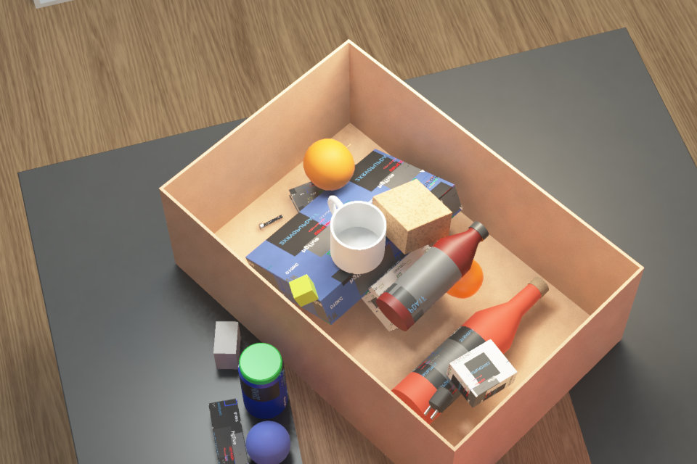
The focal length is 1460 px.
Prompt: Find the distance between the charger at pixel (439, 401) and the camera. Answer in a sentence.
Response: The charger at pixel (439, 401) lies at roughly 2.13 m from the camera.

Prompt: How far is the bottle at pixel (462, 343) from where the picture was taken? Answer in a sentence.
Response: The range from the camera to the bottle at pixel (462, 343) is 2.19 m.

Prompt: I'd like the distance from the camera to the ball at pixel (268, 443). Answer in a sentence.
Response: The ball at pixel (268, 443) appears at a camera distance of 2.13 m.

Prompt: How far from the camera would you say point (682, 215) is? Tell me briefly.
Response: Looking through the camera, point (682, 215) is about 2.40 m away.

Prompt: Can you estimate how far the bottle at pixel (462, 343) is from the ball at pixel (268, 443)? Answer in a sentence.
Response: The ball at pixel (268, 443) and the bottle at pixel (462, 343) sit about 0.33 m from each other.

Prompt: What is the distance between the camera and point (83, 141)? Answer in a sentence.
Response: From the look of it, point (83, 141) is 3.31 m from the camera.

